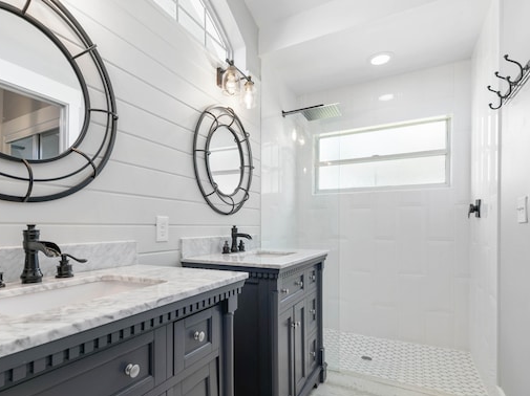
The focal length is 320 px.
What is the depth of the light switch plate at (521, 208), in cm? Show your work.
Opposite edges: (522, 196), (521, 223)
Actual span ≈ 11.9 cm
Span in pixels = sqrt((522 - 521)^2 + (223 - 196)^2) = 27 px
Depth = focal length * actual span / span in pixels = 320 * 11.9 / 27 = 141.0 cm
